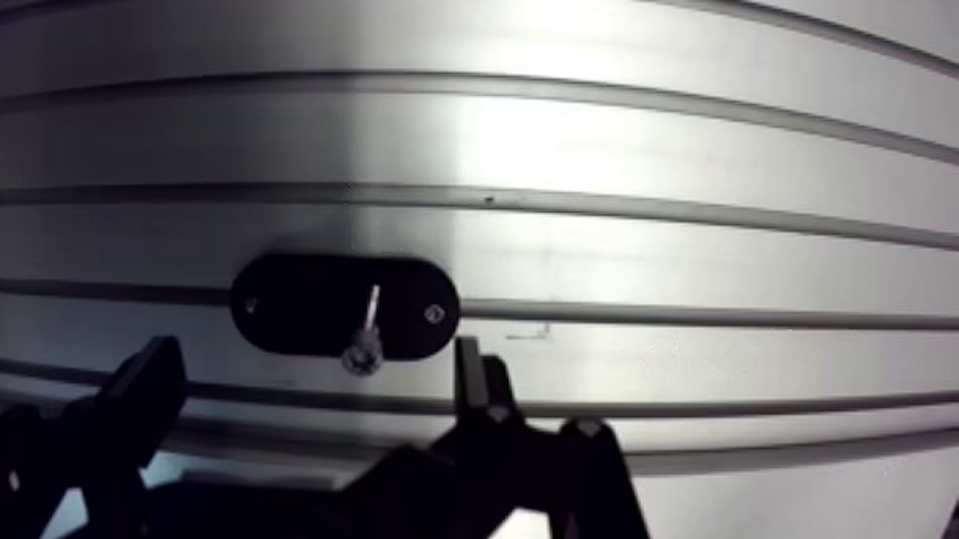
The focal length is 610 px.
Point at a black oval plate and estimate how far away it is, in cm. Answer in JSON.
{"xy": [299, 297], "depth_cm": 26.1}
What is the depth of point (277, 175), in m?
0.260
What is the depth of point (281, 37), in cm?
24.4
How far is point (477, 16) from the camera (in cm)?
23.9
